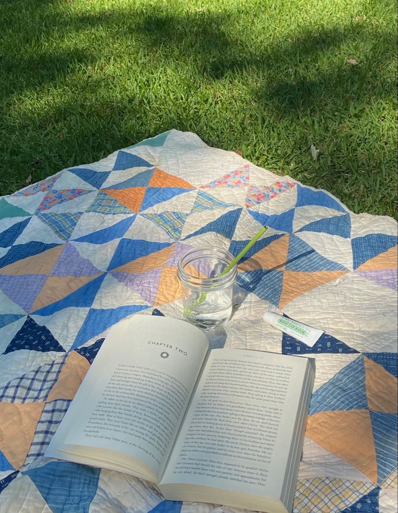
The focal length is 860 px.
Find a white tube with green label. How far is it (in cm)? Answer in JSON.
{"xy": [293, 328], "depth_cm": 113.1}
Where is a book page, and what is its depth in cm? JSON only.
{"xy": [137, 389], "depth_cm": 101.1}
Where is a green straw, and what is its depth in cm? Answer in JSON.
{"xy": [237, 258], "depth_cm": 112.6}
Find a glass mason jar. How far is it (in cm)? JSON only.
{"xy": [207, 285], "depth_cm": 111.8}
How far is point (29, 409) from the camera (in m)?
1.071
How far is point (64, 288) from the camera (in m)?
1.259
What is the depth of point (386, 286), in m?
1.192
